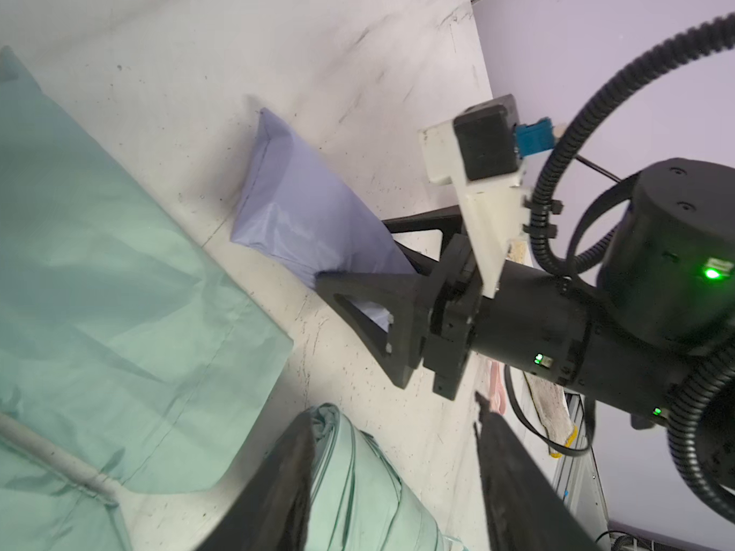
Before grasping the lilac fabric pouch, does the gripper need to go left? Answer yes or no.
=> Yes.
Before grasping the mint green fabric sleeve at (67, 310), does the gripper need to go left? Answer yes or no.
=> Yes.
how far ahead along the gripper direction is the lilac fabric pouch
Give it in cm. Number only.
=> 11.5
